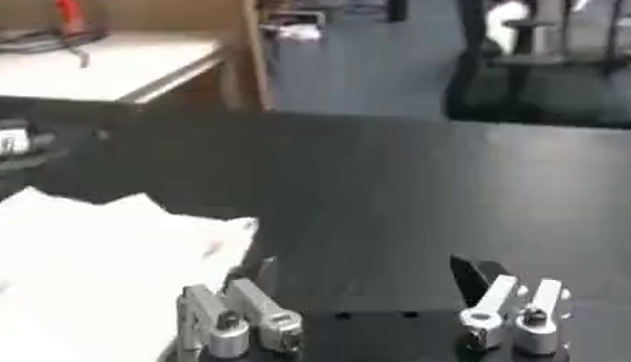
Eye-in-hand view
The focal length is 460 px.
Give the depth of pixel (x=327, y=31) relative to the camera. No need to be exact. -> 510 centimeters.
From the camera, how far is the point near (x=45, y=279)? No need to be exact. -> 38 centimeters.
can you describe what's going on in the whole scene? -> a black tabletop fills most of the view, with a crumpled white sheet of something on the left and silver and black gripper parts along the bottom edge. behind it there's a lighter table with something red-orange on it, plus a grey floor and some dark furniture on the right.
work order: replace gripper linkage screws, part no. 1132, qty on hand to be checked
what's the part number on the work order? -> part no. 1132
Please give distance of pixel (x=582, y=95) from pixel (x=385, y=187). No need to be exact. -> 137 centimeters.
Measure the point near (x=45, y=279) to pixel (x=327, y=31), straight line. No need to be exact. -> 505 centimeters.
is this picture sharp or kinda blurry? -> it's pretty blurry and low-detail, especially toward the background.
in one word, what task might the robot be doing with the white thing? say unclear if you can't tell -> unclear
